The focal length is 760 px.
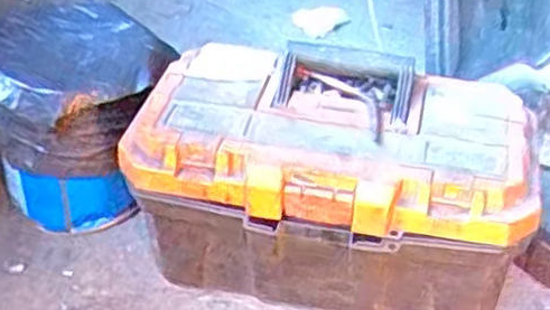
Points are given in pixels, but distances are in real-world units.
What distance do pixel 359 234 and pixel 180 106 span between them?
21.3cm

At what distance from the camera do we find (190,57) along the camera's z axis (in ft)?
2.62

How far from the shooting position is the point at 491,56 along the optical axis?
0.91 m

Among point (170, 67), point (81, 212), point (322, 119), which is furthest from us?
point (81, 212)

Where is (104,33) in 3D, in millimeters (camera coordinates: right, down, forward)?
(-185, -135, 858)

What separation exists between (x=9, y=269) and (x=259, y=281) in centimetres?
28.0

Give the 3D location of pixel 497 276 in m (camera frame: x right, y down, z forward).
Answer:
(0.209, 0.115, 0.693)

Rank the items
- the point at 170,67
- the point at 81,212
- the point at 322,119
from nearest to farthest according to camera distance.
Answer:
the point at 322,119 → the point at 170,67 → the point at 81,212

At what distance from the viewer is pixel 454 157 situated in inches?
26.81

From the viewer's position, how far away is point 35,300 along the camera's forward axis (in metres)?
0.82

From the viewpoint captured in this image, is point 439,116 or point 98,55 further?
point 98,55

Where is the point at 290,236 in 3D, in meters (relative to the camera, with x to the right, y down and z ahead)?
(0.015, 0.075, 0.702)

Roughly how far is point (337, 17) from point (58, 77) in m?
0.54

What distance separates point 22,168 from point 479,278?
0.49 meters

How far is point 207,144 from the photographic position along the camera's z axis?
70.2 cm

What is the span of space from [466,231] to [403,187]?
6.7cm

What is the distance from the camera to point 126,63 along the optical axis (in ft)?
2.69

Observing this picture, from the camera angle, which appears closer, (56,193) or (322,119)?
(322,119)

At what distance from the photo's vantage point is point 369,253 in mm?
699

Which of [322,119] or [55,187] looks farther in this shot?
[55,187]

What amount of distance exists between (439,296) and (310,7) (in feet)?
2.06

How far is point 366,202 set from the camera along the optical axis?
66.4 cm

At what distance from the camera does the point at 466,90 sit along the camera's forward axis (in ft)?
2.48
